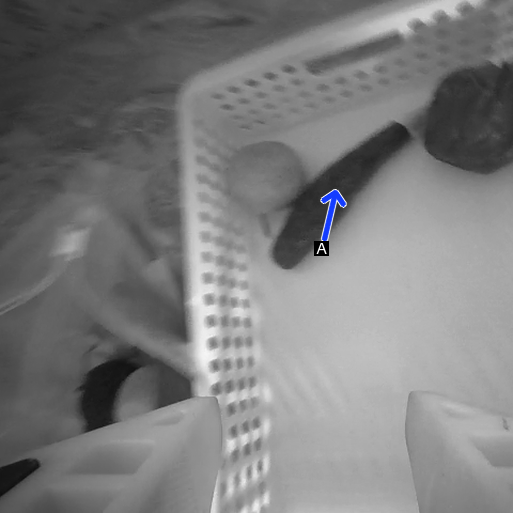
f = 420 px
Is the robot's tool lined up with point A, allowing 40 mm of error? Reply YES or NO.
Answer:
YES.
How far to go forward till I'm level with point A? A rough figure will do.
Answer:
Around 227 mm.
